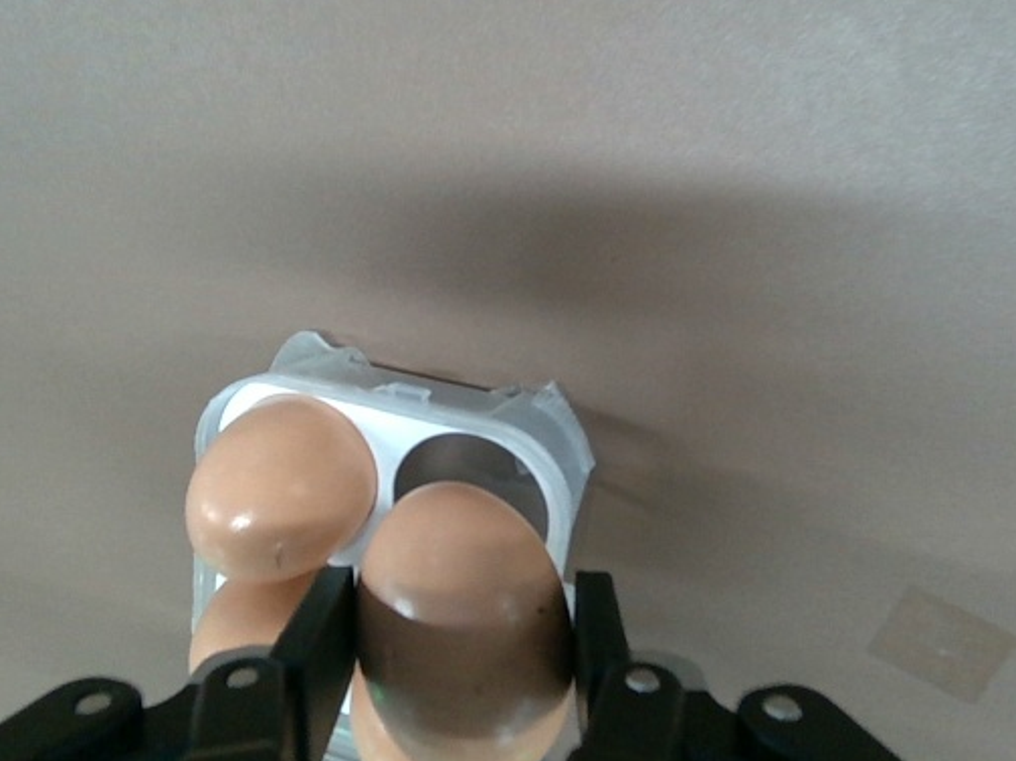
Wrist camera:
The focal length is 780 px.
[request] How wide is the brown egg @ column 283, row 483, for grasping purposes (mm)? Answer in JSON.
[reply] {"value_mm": 45}
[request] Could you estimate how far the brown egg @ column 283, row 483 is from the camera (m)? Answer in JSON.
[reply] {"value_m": 0.181}
